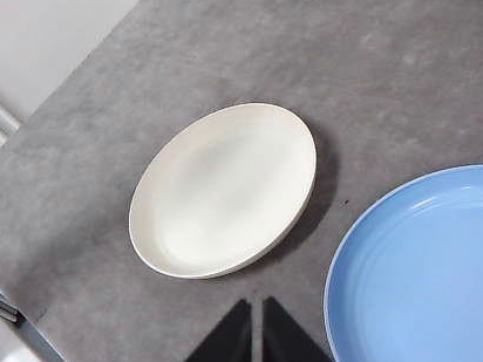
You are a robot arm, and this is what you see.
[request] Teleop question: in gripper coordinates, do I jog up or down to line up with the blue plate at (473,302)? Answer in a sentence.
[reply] In the end effector's frame, the vertical direction toward the blue plate at (473,302) is down.
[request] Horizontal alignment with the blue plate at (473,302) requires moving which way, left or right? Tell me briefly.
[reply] From what I can see, right.
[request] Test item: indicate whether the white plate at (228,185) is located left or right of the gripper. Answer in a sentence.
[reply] The answer is left.
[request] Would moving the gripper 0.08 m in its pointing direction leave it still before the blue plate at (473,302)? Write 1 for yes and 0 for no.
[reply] 1
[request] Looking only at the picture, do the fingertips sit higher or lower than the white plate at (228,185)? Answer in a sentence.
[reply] In the picture, the fingertips appear lower than the white plate at (228,185).
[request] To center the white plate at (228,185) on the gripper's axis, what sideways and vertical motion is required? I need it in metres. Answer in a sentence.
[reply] It's 0.026 m to the left and 0.114 m down.
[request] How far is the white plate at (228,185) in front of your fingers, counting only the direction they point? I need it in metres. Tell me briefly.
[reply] 0.386 m in the pointing direction.
